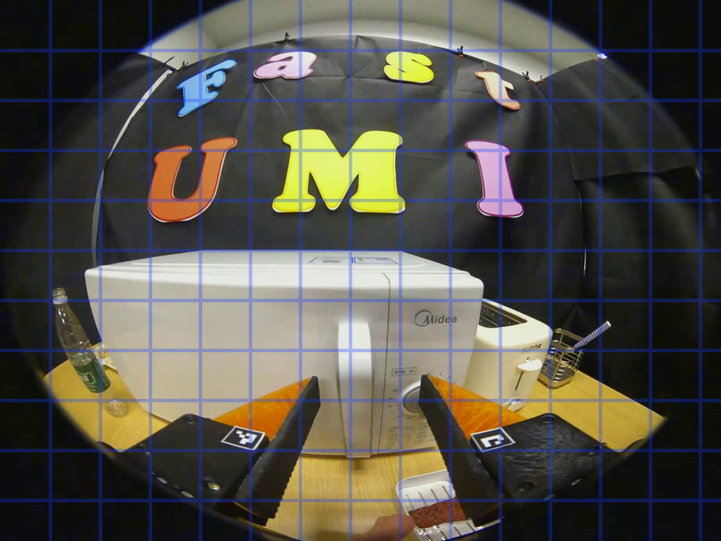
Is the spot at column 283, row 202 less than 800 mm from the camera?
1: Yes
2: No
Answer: 1
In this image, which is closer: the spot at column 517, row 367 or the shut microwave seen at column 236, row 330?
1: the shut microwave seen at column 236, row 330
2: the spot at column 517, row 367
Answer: 1
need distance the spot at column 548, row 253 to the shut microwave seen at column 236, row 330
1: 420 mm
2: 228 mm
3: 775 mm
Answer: 3
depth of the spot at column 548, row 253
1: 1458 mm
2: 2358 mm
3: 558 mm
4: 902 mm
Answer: 3
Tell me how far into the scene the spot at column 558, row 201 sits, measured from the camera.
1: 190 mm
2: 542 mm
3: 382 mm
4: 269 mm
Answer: 2
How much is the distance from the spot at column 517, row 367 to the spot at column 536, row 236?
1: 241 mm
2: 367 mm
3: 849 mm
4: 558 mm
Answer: 4
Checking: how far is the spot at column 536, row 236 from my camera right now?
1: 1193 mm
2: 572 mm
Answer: 2
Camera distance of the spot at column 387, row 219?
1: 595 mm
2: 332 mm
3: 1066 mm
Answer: 1
